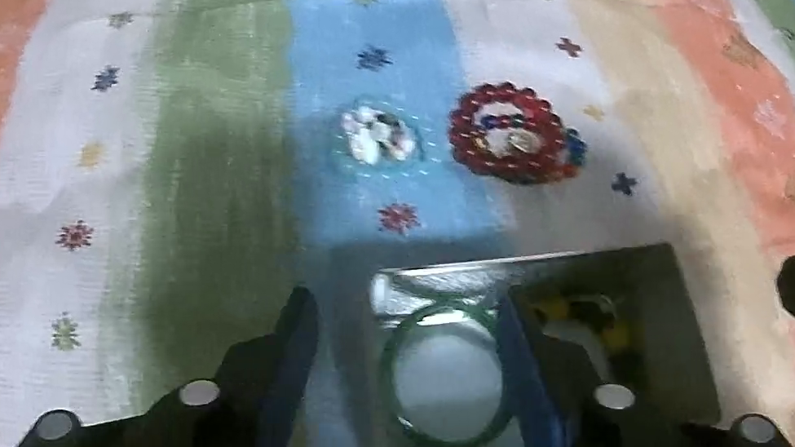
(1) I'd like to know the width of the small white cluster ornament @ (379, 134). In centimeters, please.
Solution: Something like 4.0 centimeters.
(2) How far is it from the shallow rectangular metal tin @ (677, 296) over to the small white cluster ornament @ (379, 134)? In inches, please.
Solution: Just about 7.4 inches.
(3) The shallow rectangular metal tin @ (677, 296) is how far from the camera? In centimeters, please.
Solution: I'd estimate 19.8 centimeters.
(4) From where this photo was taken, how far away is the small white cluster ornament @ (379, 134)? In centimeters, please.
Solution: It's about 29.6 centimeters away.
